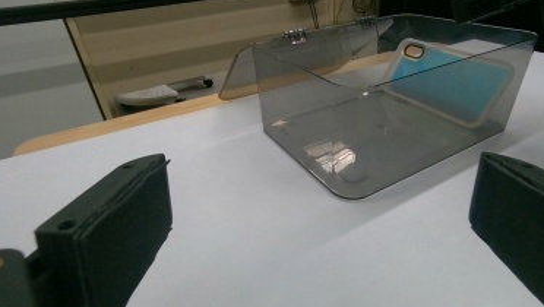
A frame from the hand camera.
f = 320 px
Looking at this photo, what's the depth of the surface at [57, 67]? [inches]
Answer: ~46.0 inches
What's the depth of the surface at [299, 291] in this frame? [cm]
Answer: ~19.3 centimetres
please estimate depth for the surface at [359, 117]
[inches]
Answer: ~8.4 inches
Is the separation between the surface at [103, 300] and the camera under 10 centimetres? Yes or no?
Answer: yes
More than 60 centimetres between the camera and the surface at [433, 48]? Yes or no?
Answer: no
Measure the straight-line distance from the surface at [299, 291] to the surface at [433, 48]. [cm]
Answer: ~33.2 centimetres
